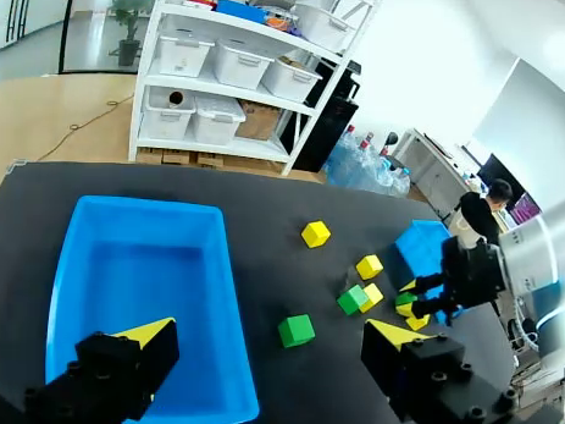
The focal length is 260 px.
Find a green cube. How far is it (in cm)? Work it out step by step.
Pixel: (297, 330)
Endpoints: (279, 334), (313, 326)
Size in the image = √((313 - 279)² + (334 - 326)²) = 35 px
Real size ≈ 4.1 cm
Distance from the camera = focal length · real size / size in the image = 260 · 4.1 / 35 = 30.5 cm
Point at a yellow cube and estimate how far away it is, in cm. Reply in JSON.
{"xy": [315, 235], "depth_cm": 41.0}
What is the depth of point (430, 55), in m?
1.78
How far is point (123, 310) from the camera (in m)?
0.24
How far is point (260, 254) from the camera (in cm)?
36.7
